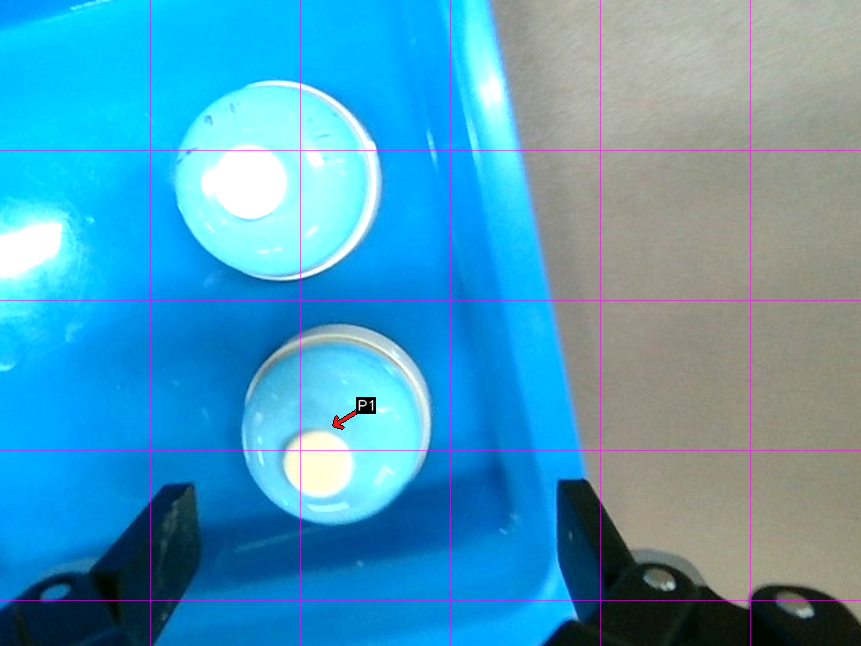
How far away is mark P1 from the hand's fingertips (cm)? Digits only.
2.8
